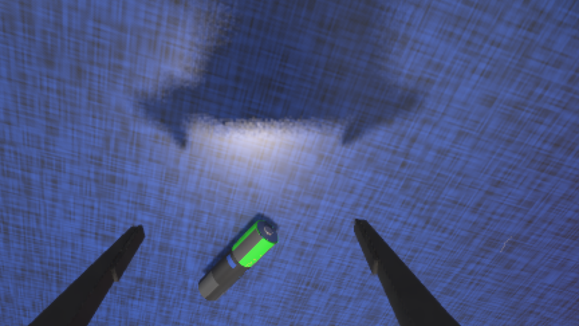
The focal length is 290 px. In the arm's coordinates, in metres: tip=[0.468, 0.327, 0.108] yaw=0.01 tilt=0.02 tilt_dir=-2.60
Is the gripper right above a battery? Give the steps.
Battery: pixel (237, 260)
Where the gripper would land: (257, 163)
Gap right in the image ≈ -0.014 m
Gap up in the image ≈ -0.059 m
Image right, in the arm's axes = (cos(yaw), sin(yaw)) = (cos(0.01), sin(0.01)) = (1.000, 0.010)
Image up, in the arm's axes = (-sin(yaw), cos(yaw)) = (-0.010, 1.000)
Move = gap right × image right + gap up × image up = -0.014 × (1.000, 0.010) + (-0.059) × (-0.010, 1.000) = (-0.013, -0.059) m
Goal = tip + move = (0.468, 0.327) + (-0.013, -0.059) = (0.455, 0.268) m
Distance to move = √((-0.013)² + (-0.059)²) = 0.060 m
Lined up (within 0.02 m)? 0.060 ≥ 0.02, so no
